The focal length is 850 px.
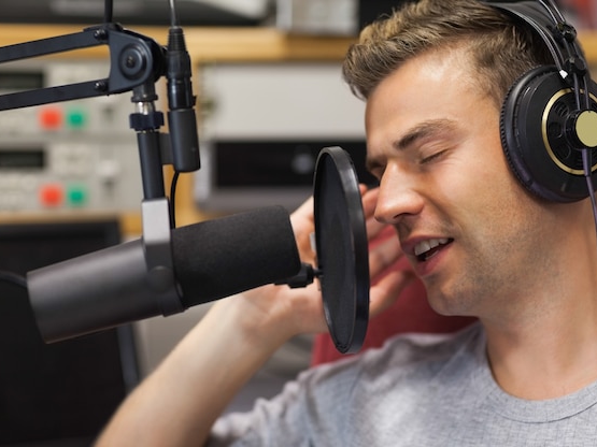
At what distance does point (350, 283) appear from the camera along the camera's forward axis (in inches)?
31.8

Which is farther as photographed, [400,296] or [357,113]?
[357,113]

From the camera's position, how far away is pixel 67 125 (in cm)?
173

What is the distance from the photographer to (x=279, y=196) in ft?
5.81

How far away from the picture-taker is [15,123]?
172 centimetres

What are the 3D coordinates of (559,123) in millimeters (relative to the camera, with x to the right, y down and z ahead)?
(294, -113, 947)

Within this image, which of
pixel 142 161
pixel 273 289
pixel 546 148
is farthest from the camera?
pixel 273 289

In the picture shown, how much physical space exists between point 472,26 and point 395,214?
272 mm

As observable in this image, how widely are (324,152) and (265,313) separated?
1.48 feet

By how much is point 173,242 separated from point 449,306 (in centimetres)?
49

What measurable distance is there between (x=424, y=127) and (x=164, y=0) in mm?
953

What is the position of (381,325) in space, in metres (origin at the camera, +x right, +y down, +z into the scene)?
(0.14, 0.17, 1.42)

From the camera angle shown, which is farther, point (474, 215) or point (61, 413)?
point (61, 413)

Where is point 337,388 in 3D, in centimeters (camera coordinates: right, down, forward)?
(6, 25, 128)

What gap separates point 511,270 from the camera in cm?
106

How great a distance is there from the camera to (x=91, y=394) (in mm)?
1600

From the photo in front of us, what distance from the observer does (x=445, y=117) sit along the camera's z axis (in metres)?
1.05

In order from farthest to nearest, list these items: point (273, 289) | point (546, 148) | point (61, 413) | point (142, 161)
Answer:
point (61, 413), point (273, 289), point (546, 148), point (142, 161)

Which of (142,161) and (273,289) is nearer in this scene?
(142,161)

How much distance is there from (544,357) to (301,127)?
2.73 feet

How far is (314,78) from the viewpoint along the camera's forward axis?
1.78 metres

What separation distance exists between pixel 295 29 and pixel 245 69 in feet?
0.43

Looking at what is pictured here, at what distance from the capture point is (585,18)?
2134mm
